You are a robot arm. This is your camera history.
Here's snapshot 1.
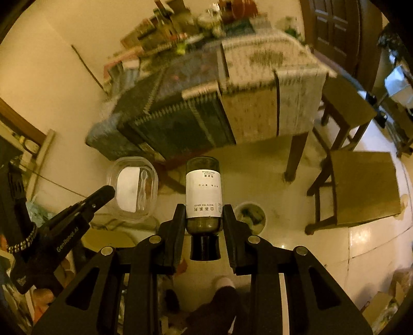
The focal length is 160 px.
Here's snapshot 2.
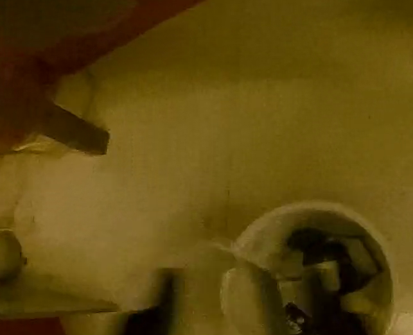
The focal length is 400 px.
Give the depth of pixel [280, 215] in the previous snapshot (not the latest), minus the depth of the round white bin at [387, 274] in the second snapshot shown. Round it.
40 cm

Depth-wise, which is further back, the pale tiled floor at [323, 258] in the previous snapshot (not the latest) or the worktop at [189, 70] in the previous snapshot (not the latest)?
the pale tiled floor

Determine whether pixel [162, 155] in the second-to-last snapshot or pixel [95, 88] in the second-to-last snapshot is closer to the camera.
pixel [162, 155] in the second-to-last snapshot

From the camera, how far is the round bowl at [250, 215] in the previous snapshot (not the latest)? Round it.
71 cm

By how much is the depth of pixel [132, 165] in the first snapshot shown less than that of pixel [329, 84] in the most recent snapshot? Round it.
36 cm

